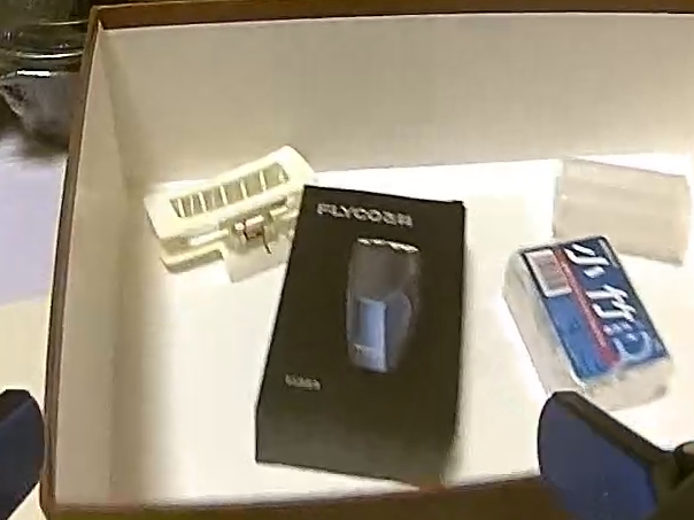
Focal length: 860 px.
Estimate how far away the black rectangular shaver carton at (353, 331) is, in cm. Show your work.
True span ≈ 7.6 cm
Opposite edges: (274, 320), (460, 346)
Span in pixels = √((460 - 274)² + (346 - 320)²) = 188 px
Distance = focal length · true span / span in pixels = 860 · 7.6 / 188 = 34.8 cm
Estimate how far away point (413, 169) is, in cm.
46.9
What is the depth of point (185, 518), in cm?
21.9
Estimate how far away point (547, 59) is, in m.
0.423
